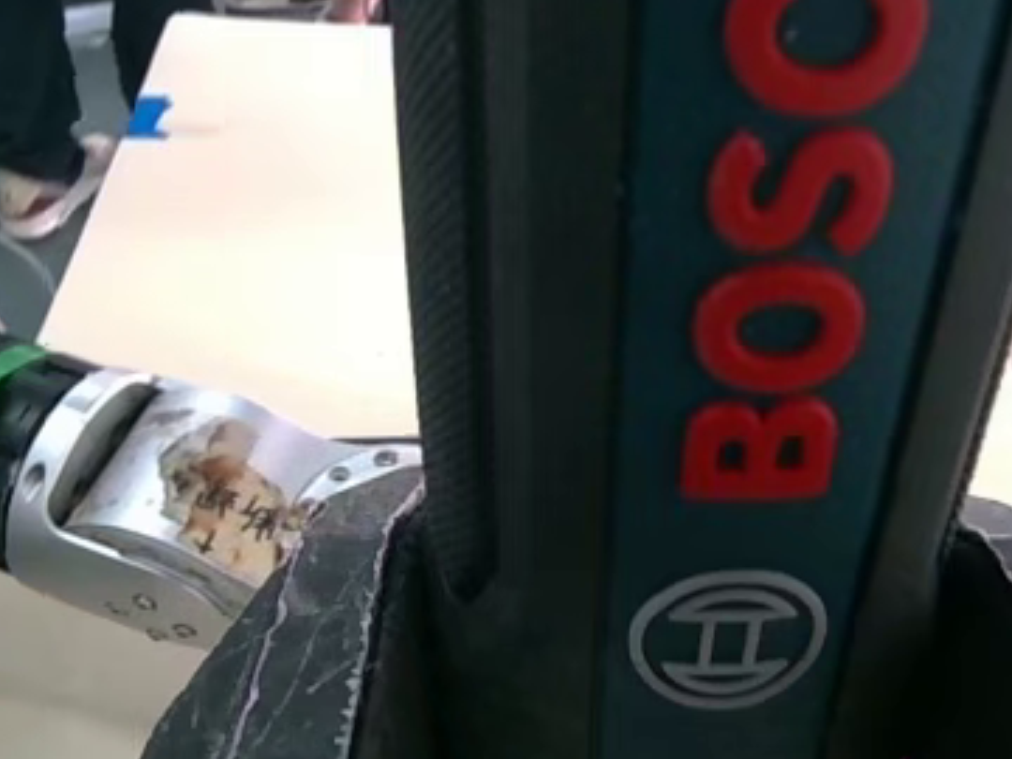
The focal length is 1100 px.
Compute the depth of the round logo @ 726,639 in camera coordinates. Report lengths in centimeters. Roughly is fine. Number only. 7
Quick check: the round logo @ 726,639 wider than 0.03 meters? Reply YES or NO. NO.
